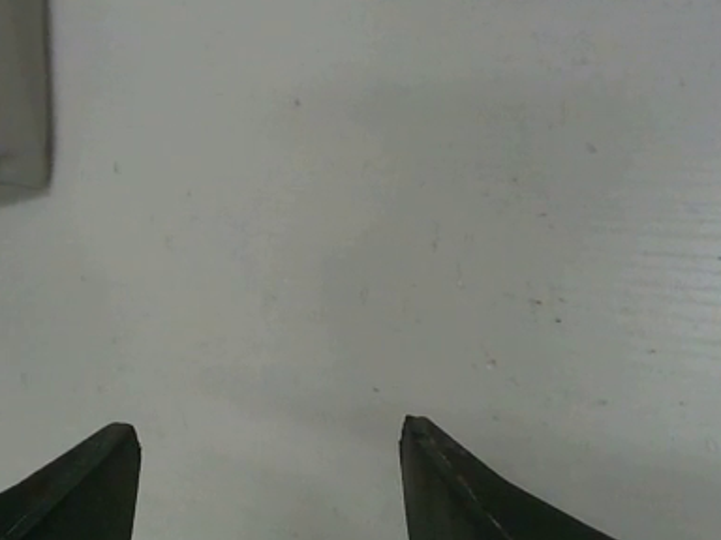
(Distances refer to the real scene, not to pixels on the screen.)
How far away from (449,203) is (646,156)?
5.2 cm

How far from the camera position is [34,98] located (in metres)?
0.30

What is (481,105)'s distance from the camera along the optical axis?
216mm

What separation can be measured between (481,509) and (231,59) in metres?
0.20

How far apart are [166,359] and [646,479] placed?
0.511 ft

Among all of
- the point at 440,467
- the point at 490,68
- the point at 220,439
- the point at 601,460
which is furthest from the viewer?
the point at 220,439

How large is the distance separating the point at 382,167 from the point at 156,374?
0.348 ft

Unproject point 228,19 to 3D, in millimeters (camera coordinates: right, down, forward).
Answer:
(-46, -85, 259)

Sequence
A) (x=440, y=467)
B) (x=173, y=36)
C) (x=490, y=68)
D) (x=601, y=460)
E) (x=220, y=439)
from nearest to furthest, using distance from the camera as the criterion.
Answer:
(x=440, y=467) < (x=601, y=460) < (x=490, y=68) < (x=220, y=439) < (x=173, y=36)

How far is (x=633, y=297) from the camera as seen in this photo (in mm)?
191

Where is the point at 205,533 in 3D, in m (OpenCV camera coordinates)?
(-0.051, 0.088, 0.237)

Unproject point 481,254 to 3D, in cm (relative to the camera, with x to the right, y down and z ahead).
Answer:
(3.3, -0.4, 21.0)

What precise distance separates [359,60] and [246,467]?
132 millimetres

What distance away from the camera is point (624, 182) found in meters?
0.20

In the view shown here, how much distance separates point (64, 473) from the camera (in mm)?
107

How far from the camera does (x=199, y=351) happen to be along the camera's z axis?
0.25 meters

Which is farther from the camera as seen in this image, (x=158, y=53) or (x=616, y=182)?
(x=158, y=53)

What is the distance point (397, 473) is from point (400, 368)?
0.099 ft

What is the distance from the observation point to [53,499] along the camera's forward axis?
3.76 inches

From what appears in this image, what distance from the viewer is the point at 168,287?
0.842 ft

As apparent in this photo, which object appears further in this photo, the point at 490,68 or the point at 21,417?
the point at 21,417

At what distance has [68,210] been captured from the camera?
11.23 inches

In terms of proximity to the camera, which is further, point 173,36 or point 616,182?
point 173,36
